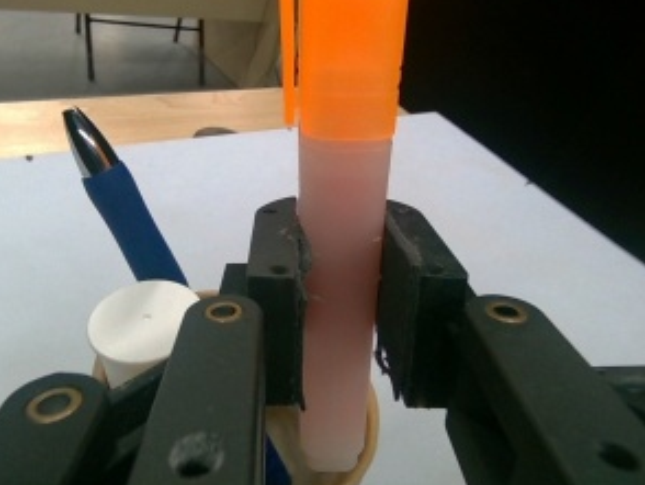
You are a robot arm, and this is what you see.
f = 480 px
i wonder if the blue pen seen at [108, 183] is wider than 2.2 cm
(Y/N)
N

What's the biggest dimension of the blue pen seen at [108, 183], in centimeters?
I'd guess 4.9 cm.

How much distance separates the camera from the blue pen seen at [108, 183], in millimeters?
Depth: 116 mm.

